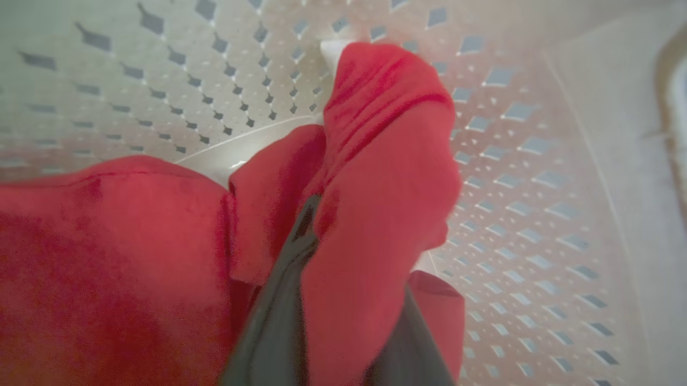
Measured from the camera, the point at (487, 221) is 141 millimetres away.
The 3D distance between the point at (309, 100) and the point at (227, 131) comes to 48 millimetres.
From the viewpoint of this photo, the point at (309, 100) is 146 millimetres away.
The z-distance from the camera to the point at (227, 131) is 145 millimetres.
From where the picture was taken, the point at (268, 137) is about 161 millimetres away.
